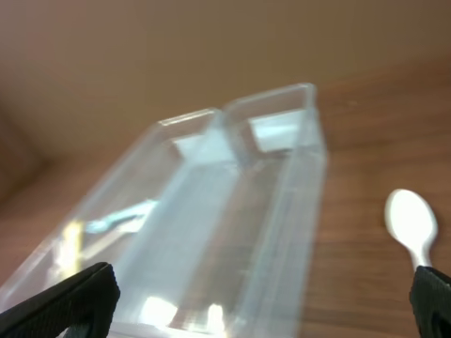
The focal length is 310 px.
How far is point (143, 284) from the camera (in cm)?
33.2
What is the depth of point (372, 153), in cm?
38.4
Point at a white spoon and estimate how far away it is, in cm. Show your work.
Position in the image: (412, 226)
Edge pixels: (396, 239), (432, 214)
Span in the image = √((432 - 396)² + (239 - 214)²) = 44 px
True span ≈ 4.1 cm
Distance from the camera = focal length · true span / span in the image = 310 · 4.1 / 44 = 28.9 cm
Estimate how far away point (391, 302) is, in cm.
23.8
